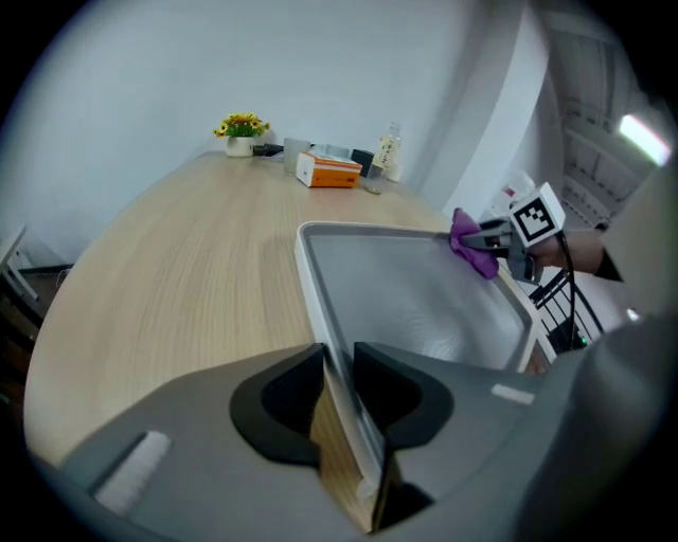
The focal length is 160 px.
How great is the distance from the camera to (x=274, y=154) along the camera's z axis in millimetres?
521

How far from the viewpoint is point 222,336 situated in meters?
0.104

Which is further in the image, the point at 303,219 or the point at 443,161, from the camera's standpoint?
the point at 443,161

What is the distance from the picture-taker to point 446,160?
0.805m

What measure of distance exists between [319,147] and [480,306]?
629 millimetres

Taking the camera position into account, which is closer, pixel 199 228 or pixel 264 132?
pixel 199 228

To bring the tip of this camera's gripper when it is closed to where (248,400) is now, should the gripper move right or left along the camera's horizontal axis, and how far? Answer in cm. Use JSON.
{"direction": "left", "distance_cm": 3.8}

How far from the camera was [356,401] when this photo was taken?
89mm

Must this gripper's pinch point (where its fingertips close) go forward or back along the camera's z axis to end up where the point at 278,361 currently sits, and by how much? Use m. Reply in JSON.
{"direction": "back", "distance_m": 0.038}

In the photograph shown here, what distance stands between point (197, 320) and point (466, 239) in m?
0.415

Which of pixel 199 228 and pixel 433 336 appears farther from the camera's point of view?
pixel 199 228

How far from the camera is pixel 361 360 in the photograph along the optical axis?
8.8 centimetres

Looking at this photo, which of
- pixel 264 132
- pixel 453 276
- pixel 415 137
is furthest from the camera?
pixel 415 137

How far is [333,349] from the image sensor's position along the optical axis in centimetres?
10.6

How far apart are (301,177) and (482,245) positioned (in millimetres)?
436

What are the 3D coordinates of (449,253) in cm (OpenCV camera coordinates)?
(22.6, -3.3, 28.7)

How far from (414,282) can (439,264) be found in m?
0.095

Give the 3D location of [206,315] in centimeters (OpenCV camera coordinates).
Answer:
(-11.1, 3.9, 10.9)

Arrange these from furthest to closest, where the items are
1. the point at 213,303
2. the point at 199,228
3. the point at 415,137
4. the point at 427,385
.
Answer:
1. the point at 415,137
2. the point at 199,228
3. the point at 213,303
4. the point at 427,385

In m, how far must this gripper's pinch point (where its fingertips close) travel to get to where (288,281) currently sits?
0.087

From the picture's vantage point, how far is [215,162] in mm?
398

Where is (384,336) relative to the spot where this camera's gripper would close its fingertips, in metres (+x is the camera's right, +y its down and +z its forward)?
(0.034, 0.008, 0.028)

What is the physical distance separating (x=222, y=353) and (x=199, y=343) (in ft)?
0.070

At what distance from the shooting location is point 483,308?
0.192m

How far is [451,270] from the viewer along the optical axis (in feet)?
0.808

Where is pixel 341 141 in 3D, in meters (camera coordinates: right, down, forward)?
(0.015, -0.651, 0.680)

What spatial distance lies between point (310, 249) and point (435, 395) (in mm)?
168
